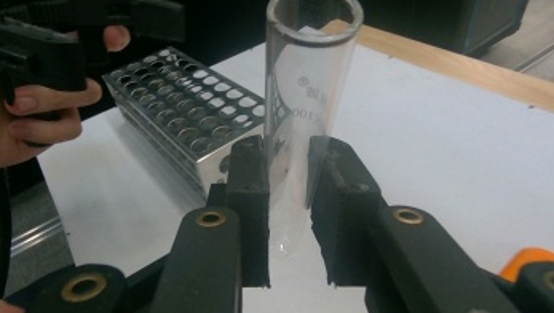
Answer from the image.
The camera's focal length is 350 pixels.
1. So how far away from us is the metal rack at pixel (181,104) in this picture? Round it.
36 cm.
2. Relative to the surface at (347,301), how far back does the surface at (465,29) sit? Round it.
126 cm.
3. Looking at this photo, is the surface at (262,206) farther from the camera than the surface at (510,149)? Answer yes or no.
No.
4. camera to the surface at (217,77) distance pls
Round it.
40 cm.
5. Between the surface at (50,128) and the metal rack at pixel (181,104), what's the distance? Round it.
14 cm.
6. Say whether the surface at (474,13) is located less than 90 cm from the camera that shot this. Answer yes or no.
No.
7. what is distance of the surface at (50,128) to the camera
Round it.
24 cm.
